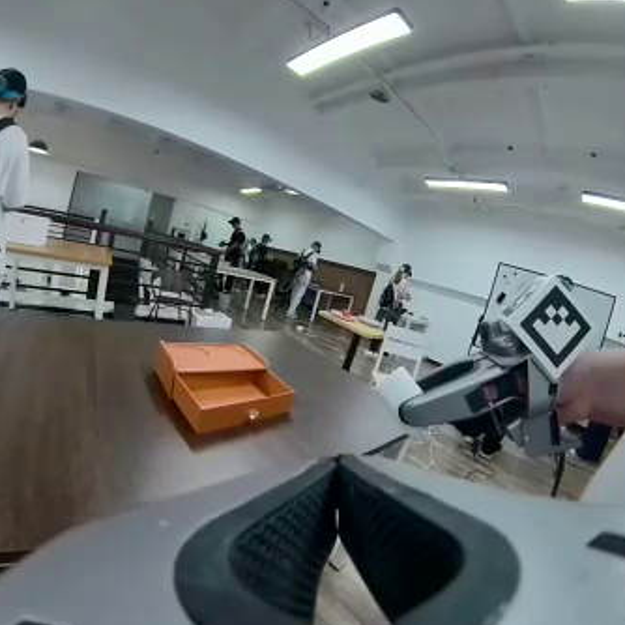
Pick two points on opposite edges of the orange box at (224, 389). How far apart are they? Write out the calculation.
Real span ≈ 29.8 cm
Opposite edges: (163, 389), (292, 389)
Span in pixels = 292 − 163 = 129 px
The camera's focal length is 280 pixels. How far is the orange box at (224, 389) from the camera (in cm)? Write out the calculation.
Depth = focal length × real span / span in pixels = 280 × 29.8 / 129 = 64.7 cm
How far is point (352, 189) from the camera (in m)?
4.72
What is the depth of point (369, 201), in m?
5.06
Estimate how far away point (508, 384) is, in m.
0.23
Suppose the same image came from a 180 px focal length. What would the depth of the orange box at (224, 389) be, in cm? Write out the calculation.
Depth = focal length × real span / span in pixels = 180 × 29.8 / 129 = 41.6 cm
